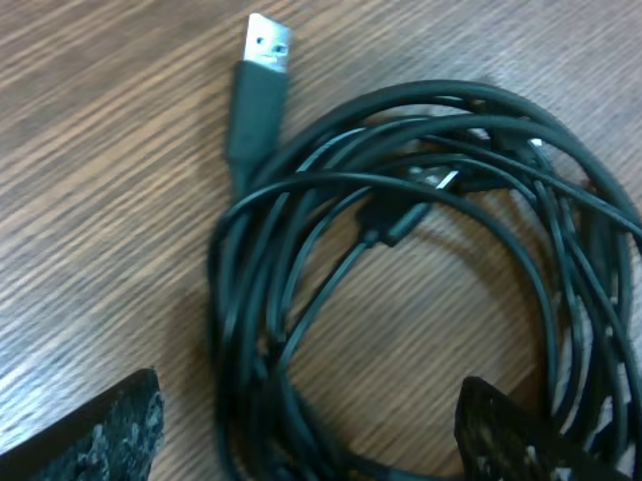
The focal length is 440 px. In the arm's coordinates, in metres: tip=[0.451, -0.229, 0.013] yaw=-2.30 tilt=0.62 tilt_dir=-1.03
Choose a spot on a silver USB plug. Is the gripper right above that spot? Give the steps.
Silver USB plug: pixel (268, 34)
Going straight down, the gripper lands at: (298, 381)
Error right in the picture: about -0.011 m
Error up in the picture: about 0.090 m
Picture right, in the arm's axes = (cos(yaw), sin(yaw)) = (cos(-2.30), sin(-2.30)) = (-0.666, -0.746)
Picture up, in the arm's axes = (-sin(yaw), cos(yaw)) = (0.746, -0.666)
Move = error right * picture right + error up * picture up = -0.011 * (-0.666, -0.746) + 0.090 * (0.746, -0.666) = (0.074, -0.052) m
Goal = tip + move = (0.451, -0.229) + (0.074, -0.052) = (0.525, -0.281) m
Length of the move = sqrt(0.074^2 + (-0.052)^2) = 0.090 m
Lined up (within 0.02 m)? 0.090 >= 0.02, so no
